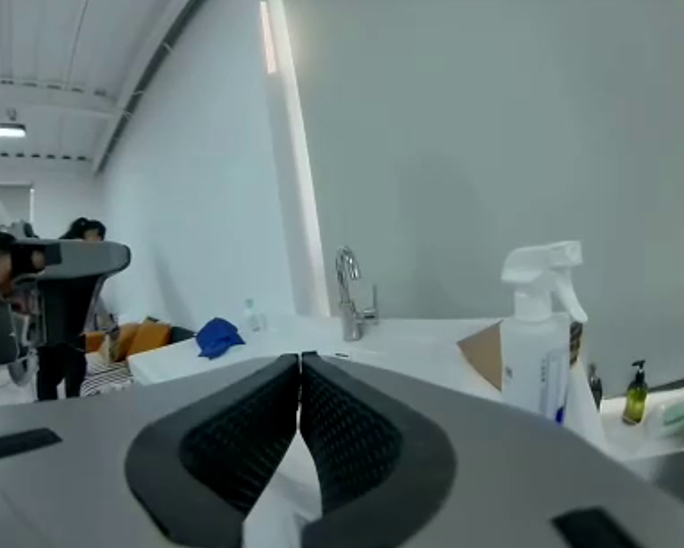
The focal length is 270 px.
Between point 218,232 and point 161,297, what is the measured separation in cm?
94.8

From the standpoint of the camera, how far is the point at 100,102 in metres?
1.690

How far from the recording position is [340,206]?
3.226 ft

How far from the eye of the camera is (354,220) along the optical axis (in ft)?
3.155

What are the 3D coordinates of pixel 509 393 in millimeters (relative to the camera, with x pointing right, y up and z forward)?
(151, -111, 225)

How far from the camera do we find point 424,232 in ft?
2.754

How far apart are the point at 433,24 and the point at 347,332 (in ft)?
3.378

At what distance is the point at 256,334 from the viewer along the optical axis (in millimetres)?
923

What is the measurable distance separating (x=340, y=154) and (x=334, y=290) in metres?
0.523

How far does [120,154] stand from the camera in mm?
2116

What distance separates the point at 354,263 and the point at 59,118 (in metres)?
3.726

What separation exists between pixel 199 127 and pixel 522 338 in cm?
157.0

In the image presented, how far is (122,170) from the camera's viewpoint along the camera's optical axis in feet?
6.873

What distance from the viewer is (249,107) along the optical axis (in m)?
0.943

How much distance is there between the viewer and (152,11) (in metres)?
1.055

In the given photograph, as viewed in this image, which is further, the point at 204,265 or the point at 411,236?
the point at 204,265

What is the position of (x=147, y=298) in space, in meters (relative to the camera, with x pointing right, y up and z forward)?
(-1.571, -0.264, 1.874)

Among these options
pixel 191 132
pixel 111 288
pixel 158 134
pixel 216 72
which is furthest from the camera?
pixel 111 288

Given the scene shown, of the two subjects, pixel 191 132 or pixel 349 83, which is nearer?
pixel 349 83

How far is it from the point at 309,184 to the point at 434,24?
2.479 ft

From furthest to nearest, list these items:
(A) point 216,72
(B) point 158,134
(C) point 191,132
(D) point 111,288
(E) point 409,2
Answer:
1. (D) point 111,288
2. (B) point 158,134
3. (C) point 191,132
4. (A) point 216,72
5. (E) point 409,2

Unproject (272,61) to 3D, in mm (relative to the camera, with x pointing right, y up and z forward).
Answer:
(-279, 908, 896)

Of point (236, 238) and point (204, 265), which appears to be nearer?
point (236, 238)
